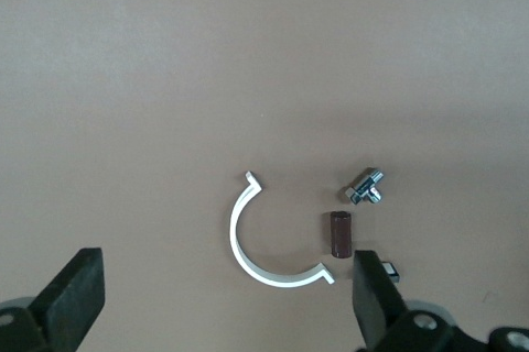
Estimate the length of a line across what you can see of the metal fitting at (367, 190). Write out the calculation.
Physical size ≈ 5.8 cm
Endpoints: (354, 204), (383, 175)
Size in the image = sqrt((383 - 354)^2 + (204 - 175)^2) = 41 px
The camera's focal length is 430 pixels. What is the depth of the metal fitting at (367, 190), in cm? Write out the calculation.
Depth = focal length * physical size / size in the image = 430 * 5.8 / 41 = 60.8 cm
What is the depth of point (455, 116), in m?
0.620
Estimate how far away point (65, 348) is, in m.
0.130
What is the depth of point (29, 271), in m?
0.617
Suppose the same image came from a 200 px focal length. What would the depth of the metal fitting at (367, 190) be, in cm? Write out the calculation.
Depth = focal length * physical size / size in the image = 200 * 5.8 / 41 = 28.3 cm
